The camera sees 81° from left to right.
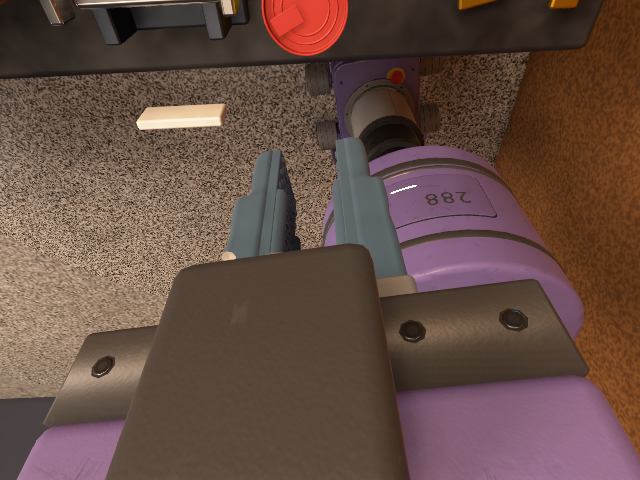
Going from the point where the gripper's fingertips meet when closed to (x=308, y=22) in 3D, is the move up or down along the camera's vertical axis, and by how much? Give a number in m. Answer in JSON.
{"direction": "up", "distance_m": 0.148}

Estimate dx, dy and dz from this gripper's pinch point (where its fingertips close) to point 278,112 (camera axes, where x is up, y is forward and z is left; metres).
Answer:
(0.468, 1.300, 0.159)

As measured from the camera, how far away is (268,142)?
1544mm

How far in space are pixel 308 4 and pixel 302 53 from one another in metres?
0.04

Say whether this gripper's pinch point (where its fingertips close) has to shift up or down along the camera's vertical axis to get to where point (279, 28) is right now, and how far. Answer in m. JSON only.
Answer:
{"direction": "up", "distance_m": 0.143}

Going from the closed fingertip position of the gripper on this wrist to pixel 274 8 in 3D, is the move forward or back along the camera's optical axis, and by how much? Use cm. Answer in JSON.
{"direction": "forward", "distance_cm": 13.9}

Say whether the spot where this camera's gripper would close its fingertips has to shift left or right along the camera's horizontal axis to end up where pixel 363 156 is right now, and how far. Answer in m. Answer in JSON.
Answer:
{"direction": "right", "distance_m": 0.018}

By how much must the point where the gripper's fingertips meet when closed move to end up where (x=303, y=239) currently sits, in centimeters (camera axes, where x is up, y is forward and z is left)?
(-2.5, 177.1, 8.3)

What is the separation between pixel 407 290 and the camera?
0.09m

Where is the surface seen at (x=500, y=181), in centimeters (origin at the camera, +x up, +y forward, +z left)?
(8.8, 56.4, -27.2)

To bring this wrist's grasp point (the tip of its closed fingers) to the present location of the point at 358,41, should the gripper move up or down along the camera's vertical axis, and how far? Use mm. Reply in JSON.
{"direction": "up", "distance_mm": 197}

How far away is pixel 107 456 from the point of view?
0.06 m

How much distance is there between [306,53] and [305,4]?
0.115 ft

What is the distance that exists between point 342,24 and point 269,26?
0.06 m

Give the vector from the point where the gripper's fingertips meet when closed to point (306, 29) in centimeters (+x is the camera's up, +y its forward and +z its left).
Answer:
(14.4, 14.9, 0.9)

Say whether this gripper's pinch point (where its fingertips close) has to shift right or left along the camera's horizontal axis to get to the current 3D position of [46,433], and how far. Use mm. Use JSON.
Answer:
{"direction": "left", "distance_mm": 46}

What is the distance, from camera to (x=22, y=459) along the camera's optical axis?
9.072 ft

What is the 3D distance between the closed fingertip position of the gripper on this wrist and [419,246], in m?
0.31

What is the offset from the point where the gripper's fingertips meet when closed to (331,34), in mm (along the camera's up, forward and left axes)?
(141, 152, -12)

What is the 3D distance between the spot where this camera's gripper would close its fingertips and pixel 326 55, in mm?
334
